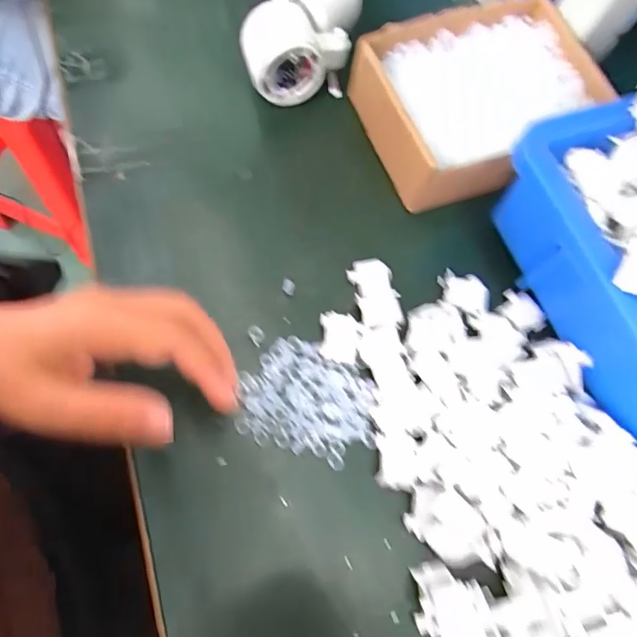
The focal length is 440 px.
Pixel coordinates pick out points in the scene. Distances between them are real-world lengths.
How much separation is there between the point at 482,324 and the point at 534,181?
100mm

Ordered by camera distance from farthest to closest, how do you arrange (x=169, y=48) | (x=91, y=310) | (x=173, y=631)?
(x=169, y=48), (x=173, y=631), (x=91, y=310)

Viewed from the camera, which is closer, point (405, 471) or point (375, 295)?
point (405, 471)

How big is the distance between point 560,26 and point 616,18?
3.6 cm

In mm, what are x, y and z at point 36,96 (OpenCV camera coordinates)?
(-420, -327, 615)

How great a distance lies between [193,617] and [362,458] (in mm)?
143

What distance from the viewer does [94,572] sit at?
0.349m

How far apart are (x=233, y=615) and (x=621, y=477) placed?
9.85 inches

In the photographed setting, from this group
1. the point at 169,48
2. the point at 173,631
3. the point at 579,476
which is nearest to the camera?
the point at 173,631

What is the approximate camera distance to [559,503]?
0.930 ft

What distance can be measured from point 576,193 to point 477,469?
7.21 inches

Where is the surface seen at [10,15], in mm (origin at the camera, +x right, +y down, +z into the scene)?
(-419, -409, 560)

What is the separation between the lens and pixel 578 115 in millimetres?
312

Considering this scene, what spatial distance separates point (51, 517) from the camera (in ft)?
1.153

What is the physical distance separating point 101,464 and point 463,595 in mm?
300

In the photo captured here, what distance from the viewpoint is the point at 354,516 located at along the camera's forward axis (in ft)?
0.950

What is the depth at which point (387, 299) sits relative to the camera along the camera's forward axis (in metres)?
0.328

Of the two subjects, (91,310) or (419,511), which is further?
(419,511)

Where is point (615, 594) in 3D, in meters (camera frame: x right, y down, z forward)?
(0.162, 0.154, 0.266)

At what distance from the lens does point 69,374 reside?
0.626 ft

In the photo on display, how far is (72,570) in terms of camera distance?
0.344 metres

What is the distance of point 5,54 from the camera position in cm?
57.0

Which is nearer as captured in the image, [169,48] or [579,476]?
[579,476]
